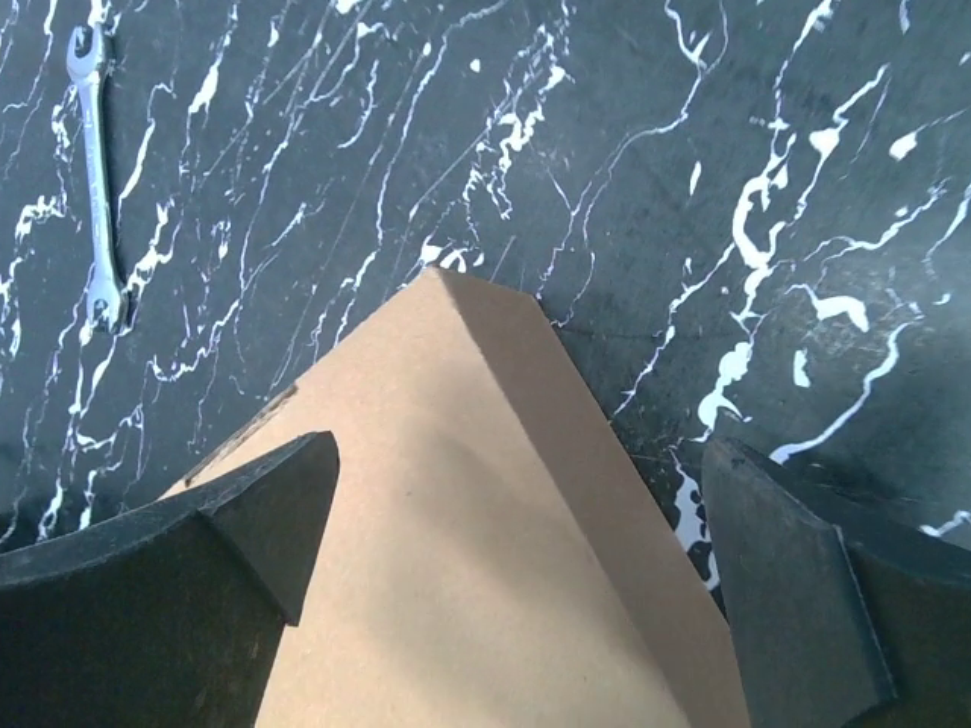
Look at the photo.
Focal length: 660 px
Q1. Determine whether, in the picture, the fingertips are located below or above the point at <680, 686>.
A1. above

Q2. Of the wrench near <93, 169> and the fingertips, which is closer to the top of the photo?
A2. the wrench near <93, 169>

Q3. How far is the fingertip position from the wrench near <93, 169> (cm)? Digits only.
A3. 36.6

